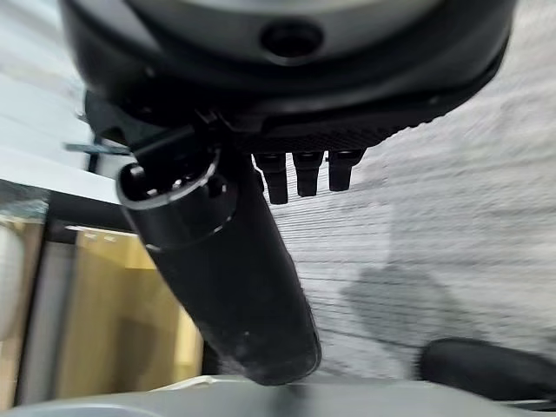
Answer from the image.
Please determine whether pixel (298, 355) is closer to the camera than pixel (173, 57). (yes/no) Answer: No.
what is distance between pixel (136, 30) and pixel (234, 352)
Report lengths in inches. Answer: They're about 3.2 inches apart.
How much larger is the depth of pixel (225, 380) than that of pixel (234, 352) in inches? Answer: by 4.0 inches
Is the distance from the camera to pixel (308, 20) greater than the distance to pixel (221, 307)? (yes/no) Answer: No.
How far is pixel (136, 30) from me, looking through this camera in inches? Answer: About 1.5 inches from the camera.
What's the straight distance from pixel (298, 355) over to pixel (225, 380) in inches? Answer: Just about 4.7 inches.
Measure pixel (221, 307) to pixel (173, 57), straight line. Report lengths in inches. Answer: My estimate is 2.3 inches.
